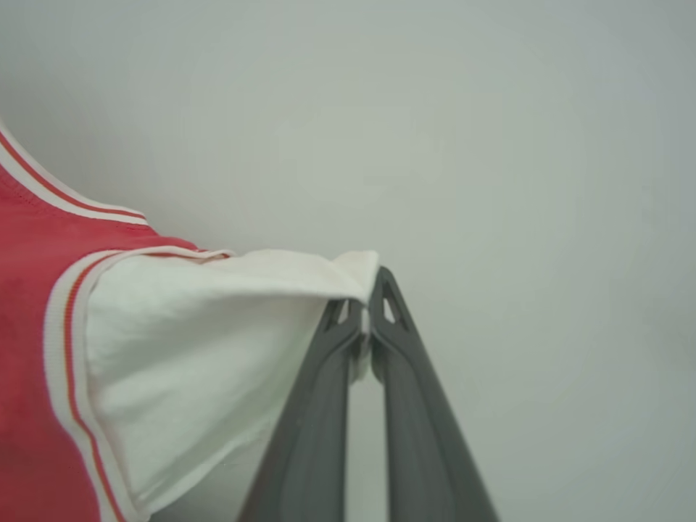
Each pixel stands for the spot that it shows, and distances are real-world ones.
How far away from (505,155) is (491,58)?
0.257 feet

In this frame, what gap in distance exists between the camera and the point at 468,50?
0.275 metres

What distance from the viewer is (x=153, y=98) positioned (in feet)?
1.027

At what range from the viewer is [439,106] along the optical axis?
292mm

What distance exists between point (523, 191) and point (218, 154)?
27.4 centimetres

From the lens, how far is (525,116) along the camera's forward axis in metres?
0.285

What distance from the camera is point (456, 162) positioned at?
305mm

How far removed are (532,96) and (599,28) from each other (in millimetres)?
71

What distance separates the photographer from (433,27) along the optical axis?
27.4 centimetres

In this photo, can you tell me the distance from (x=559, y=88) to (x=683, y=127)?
0.110 meters

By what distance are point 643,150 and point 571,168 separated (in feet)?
0.194

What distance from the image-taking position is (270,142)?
31.7 centimetres

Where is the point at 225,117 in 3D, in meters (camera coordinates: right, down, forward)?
(-0.108, -0.126, 0.312)

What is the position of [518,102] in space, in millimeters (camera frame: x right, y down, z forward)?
(140, -131, 283)

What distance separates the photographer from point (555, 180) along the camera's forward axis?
298 millimetres

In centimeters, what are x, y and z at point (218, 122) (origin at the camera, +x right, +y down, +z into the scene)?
(-11.4, -12.3, 31.3)

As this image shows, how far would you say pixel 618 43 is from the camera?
0.862 feet

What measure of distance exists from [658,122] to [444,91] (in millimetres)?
180
